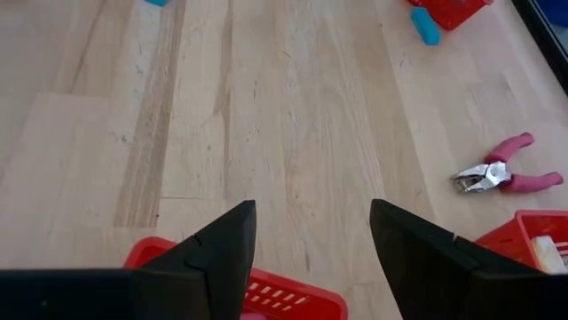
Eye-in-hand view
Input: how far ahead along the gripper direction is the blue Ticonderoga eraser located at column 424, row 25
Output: ~321 millimeters
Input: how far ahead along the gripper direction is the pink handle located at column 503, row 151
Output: ~189 millimeters
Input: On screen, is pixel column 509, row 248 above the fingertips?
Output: no
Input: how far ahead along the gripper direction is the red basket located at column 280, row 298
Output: ~27 millimeters
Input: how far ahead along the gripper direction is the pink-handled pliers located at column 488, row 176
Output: ~162 millimeters
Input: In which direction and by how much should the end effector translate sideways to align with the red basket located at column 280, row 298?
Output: left 13 millimeters
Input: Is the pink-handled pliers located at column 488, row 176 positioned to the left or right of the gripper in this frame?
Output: right
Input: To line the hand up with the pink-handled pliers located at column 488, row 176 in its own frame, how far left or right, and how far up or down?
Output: right 189 millimeters and down 57 millimeters
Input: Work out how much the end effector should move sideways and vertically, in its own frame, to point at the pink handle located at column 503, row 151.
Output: right 219 millimeters and down 40 millimeters
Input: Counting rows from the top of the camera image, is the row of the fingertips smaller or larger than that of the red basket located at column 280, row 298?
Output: smaller
